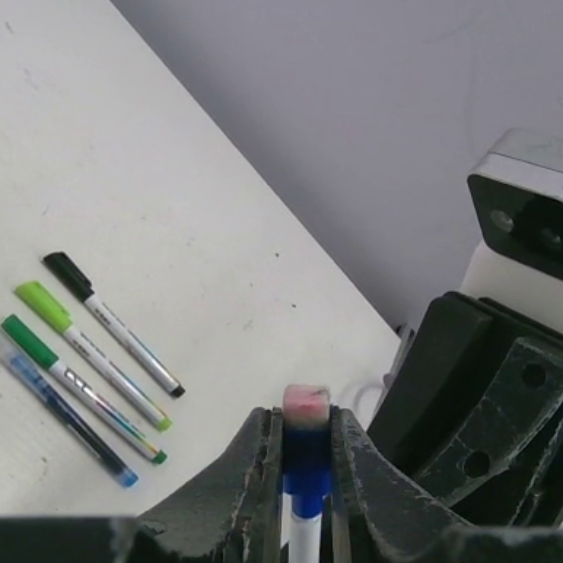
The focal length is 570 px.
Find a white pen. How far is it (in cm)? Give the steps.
Pixel: (37, 296)
Endpoints: (24, 284), (167, 428)
Span in the image = √((167 - 24)² + (428 - 284)²) = 203 px
Real span ≈ 13.9 cm
Depth = focal length × real span / span in the image = 570 × 13.9 / 203 = 39.0 cm
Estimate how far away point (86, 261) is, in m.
0.442
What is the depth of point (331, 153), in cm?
67.1
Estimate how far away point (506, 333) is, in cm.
19.4
